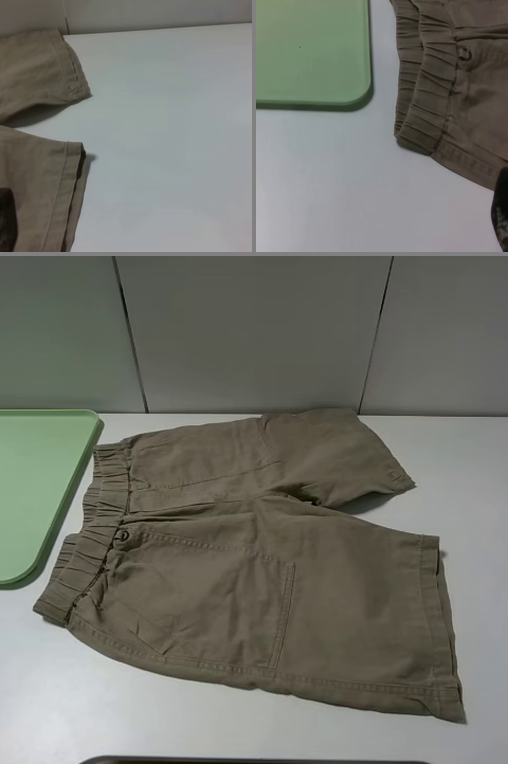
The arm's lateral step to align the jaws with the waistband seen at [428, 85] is four inches right.
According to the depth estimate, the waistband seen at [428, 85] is sixteen inches from the camera.
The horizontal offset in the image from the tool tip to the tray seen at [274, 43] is three inches left.
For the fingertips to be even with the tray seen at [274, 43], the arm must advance thirteen inches.
